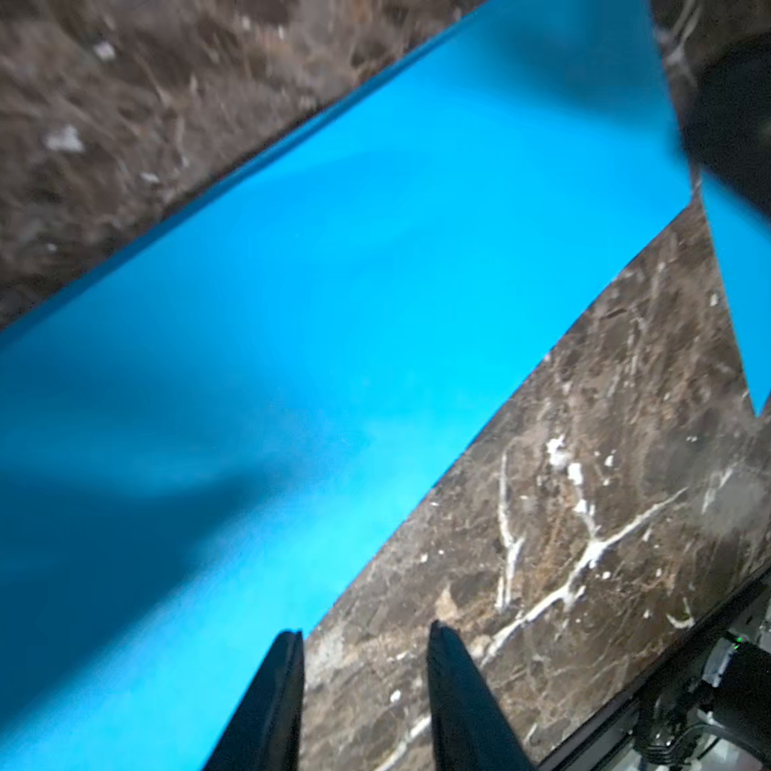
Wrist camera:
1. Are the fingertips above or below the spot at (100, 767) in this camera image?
above
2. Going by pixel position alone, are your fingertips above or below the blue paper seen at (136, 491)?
below
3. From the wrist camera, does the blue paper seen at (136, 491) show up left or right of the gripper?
left
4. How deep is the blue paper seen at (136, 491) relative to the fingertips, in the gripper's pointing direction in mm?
24 mm
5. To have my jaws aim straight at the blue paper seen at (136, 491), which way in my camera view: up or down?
up
